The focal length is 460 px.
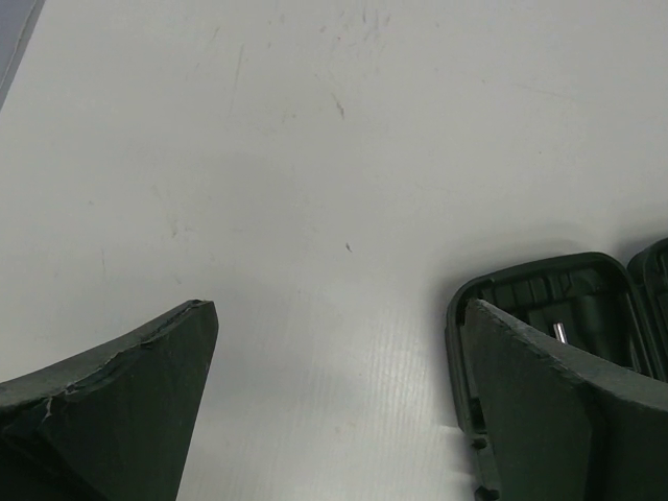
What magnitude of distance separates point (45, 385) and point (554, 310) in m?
0.331

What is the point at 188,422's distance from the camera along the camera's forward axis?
0.411ft

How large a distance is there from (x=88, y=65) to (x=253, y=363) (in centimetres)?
28.2

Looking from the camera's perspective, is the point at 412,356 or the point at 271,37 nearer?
the point at 412,356

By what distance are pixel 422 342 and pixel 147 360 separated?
0.881 feet

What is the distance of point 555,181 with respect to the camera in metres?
0.373

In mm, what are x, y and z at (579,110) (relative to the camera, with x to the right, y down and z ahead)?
(214, -122, 388)

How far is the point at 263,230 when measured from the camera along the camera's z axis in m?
0.355

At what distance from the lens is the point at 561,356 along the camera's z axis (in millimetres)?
93

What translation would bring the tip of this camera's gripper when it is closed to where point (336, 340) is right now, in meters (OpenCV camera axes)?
(0.000, 0.047, 0.190)

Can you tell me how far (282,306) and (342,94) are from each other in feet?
0.602

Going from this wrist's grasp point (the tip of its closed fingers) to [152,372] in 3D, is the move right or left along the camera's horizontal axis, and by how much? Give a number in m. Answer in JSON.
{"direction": "left", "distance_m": 0.042}

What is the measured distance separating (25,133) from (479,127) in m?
0.370

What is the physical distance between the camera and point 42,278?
341 mm

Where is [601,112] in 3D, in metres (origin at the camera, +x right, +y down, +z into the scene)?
(0.233, -0.120, 0.388)

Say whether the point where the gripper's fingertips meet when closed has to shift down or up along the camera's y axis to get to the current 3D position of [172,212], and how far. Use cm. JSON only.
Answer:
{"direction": "up", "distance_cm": 5.0}

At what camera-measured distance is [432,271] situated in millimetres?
353

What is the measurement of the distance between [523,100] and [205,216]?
0.935 ft

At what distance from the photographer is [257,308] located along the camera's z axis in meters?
0.342

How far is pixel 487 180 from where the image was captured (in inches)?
14.58

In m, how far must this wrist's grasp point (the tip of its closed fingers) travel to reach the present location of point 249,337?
0.204

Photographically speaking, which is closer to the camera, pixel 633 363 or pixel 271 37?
pixel 633 363

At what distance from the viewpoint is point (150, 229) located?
352mm

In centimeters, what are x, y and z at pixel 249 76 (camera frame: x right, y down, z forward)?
(-7.0, -14.6, 38.3)
